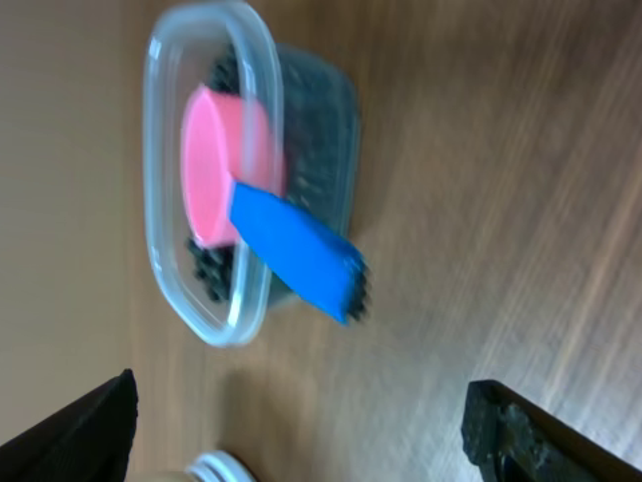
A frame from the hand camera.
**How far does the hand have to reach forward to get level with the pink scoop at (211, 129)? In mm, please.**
134

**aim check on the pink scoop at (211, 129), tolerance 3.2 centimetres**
No.

